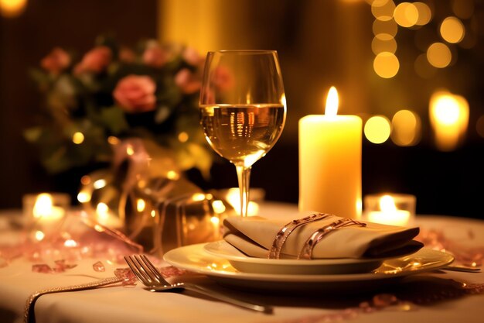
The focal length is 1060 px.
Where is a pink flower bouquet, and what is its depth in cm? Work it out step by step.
Pixel: (120, 104)
Opposite edges: (39, 113), (197, 97)
Size in the image = √((197 - 39)² + (113 - 97)²) = 159 px
True size ≈ 24.4 cm
Depth = focal length · true size / size in the image = 1060 · 24.4 / 159 = 162.7 cm
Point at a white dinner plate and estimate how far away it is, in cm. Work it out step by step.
Pixel: (302, 280)
Opposite edges: (163, 257), (451, 262)
Size in the image = √((451 - 163)² + (262 - 257)²) = 288 px
True size ≈ 26.1 cm
Depth = focal length · true size / size in the image = 1060 · 26.1 / 288 = 96.1 cm
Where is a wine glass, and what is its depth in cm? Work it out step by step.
Pixel: (243, 108)
Opposite edges: (243, 50), (243, 216)
Size in the image = 216 - 50 = 166 px
True size ≈ 16.9 cm
Depth = focal length · true size / size in the image = 1060 · 16.9 / 166 = 107.9 cm
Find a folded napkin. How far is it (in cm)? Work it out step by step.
Pixel: (328, 245)
Opposite edges: (223, 235), (421, 244)
Size in the image = √((421 - 223)² + (244 - 235)²) = 198 px
True size ≈ 18.2 cm
Depth = focal length · true size / size in the image = 1060 · 18.2 / 198 = 97.4 cm
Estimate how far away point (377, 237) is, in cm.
93.2
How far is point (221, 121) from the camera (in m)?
1.080
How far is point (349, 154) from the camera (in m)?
1.180
